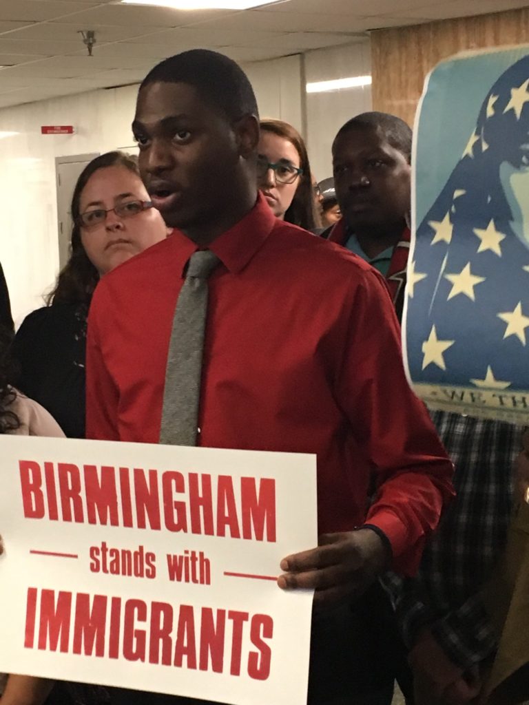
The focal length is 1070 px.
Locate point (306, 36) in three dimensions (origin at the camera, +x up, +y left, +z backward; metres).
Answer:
(2.68, -0.35, -9.07)

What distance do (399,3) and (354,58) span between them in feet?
5.53

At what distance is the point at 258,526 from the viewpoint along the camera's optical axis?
4.83 ft

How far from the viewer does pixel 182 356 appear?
5.23ft

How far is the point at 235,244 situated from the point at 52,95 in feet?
38.6

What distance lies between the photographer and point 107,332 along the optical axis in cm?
173

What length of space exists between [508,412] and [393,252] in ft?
4.37

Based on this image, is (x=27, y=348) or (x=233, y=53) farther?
(x=233, y=53)

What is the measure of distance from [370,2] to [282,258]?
21.2ft

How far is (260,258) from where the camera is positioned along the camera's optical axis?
5.36 ft

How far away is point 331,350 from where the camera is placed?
5.06ft

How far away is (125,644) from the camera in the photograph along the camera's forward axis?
158 cm

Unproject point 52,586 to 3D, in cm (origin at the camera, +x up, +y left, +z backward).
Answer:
(-36, 32, -163)

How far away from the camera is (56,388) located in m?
2.53

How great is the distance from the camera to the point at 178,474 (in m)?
1.52

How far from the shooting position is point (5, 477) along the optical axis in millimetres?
1653

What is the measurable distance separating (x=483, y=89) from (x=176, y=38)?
8.19 metres

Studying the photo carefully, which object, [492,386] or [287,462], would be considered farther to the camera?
[287,462]

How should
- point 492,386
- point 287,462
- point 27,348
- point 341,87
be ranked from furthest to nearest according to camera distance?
point 341,87 > point 27,348 > point 287,462 > point 492,386

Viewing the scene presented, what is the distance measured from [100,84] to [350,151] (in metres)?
9.80

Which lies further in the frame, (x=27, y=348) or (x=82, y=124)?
(x=82, y=124)

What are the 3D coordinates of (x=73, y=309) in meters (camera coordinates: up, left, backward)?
(0.11, 0.48, -2.70)

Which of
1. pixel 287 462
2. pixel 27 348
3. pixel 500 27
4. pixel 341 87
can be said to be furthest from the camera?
pixel 341 87
